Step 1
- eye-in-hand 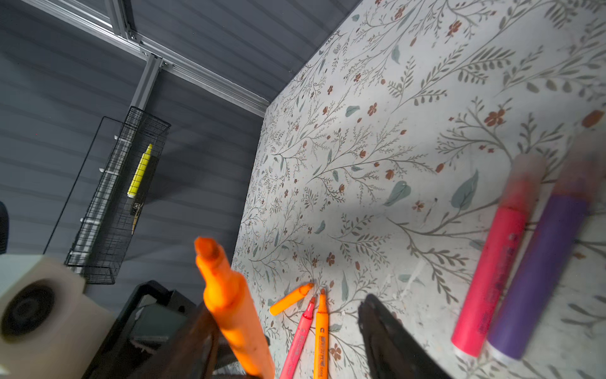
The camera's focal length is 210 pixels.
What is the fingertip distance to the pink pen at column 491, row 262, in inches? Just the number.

5.5

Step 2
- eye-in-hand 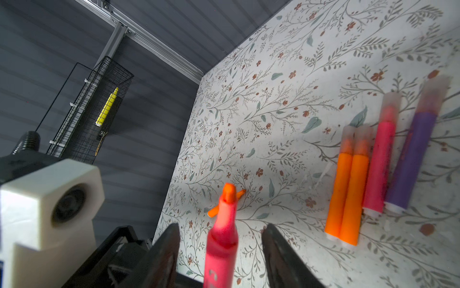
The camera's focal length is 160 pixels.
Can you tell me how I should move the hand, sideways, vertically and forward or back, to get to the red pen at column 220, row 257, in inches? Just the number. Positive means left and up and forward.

(0.0, -0.5, -0.2)

